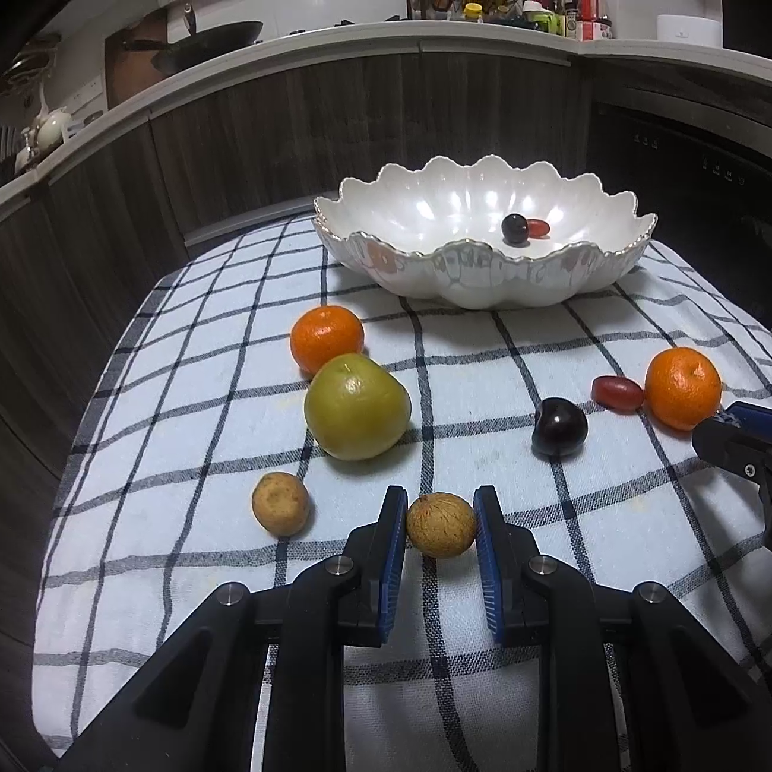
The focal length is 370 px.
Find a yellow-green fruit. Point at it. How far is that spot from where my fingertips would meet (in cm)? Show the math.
Where the fingertips would meet: at (440, 500), depth ≈ 13.1 cm
Yellow-green fruit: at (356, 408), depth ≈ 14.4 cm
Ahead = object depth - fingertip depth = 14.4 - 13.1 = 1.3 cm
Right of the fingertips ≈ -3.3 cm
Down from the fingertips ≈ -3.3 cm
Distance = √(ahead² + right² + down²) = √(1.3² + (-3.3)² + (-3.3)²) = 4.8 cm
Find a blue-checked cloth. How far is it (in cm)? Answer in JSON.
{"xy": [195, 408], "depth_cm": 19.5}
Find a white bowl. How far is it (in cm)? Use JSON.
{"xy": [422, 231], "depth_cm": 34.3}
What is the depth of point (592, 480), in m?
0.158
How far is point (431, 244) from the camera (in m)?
0.325
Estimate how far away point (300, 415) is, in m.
0.192
